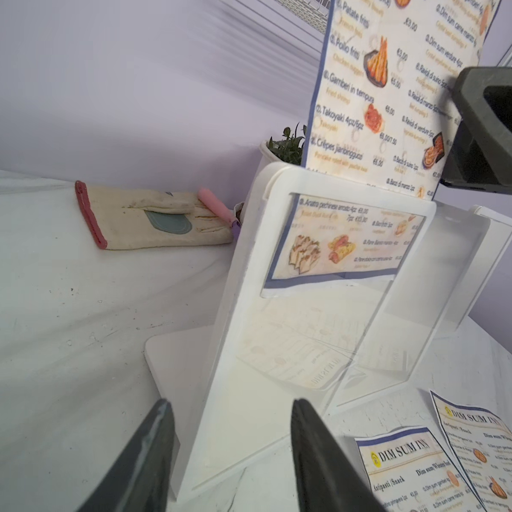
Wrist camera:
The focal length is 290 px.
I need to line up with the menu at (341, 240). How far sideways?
5.9cm to the right
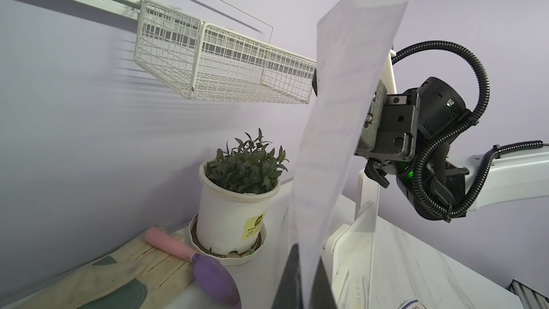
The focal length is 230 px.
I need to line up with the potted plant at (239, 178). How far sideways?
13.1cm to the left
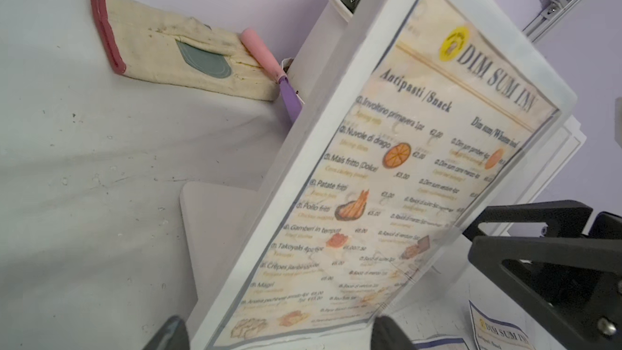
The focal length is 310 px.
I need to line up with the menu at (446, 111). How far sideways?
7.2cm to the right
